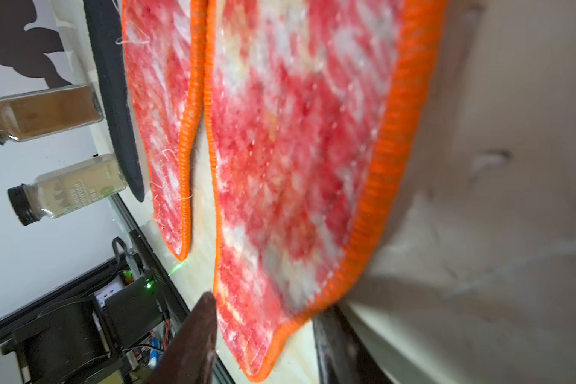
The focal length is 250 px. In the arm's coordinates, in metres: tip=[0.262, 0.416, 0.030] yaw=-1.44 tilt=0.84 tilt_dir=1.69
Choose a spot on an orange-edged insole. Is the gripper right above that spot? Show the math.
Orange-edged insole: pixel (327, 17)
Going straight down, the gripper lands at: (272, 299)
Gap right in the image ≈ 0.013 m
Gap up in the image ≈ 0.089 m
Image right, in the arm's axes = (cos(yaw), sin(yaw)) = (cos(-1.44), sin(-1.44)) = (0.130, -0.991)
Image up, in the arm's axes = (-sin(yaw), cos(yaw)) = (0.991, 0.130)
Move = gap right · image right + gap up · image up = 0.013 · (0.130, -0.991) + 0.089 · (0.991, 0.130) = (0.090, -0.001) m
Goal = tip + move = (0.262, 0.416) + (0.090, -0.001) = (0.352, 0.415) m
Length of the move = √(0.090² + (-0.001)²) = 0.090 m
Lined up (within 0.02 m)? 0.090 ≥ 0.02, so no
